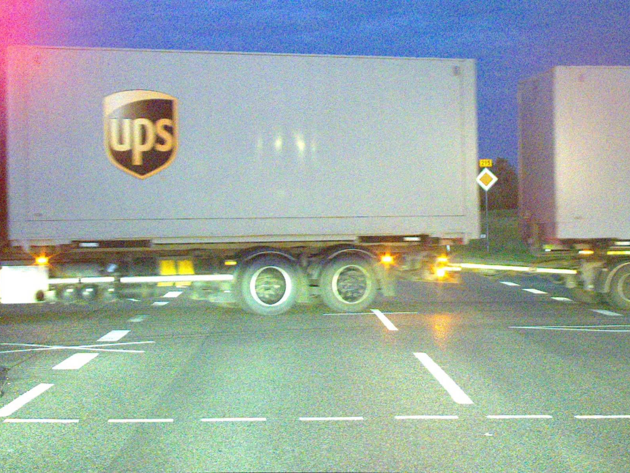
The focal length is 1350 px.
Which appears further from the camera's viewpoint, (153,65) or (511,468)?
(153,65)

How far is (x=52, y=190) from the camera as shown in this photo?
19275 millimetres

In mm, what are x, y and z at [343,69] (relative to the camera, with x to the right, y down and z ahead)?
(435, -2552, 20747)

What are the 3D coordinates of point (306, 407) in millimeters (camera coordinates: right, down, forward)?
(-69, 1343, 10674)

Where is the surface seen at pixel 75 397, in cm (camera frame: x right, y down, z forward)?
(-201, 134, 1129)

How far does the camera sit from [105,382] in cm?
1233

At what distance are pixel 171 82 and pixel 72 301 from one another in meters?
3.49

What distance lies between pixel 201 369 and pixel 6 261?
22.2 feet

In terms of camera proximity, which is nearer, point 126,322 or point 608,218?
point 126,322

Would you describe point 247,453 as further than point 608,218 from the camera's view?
No

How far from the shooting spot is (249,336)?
17.1m

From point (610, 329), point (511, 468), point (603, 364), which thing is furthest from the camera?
point (610, 329)

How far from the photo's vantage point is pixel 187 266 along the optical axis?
20358mm

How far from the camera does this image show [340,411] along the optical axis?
413 inches

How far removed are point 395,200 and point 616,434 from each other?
1171cm

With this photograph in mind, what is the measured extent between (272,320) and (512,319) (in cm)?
356

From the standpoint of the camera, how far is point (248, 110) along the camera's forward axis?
66.3ft

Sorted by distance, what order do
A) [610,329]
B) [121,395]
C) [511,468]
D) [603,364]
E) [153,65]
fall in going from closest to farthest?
[511,468]
[121,395]
[603,364]
[610,329]
[153,65]

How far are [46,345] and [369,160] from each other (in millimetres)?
6895

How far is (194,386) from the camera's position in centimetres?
1204

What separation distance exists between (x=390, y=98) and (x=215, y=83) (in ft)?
9.23

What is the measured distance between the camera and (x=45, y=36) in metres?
19.3

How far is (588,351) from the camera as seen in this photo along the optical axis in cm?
1551
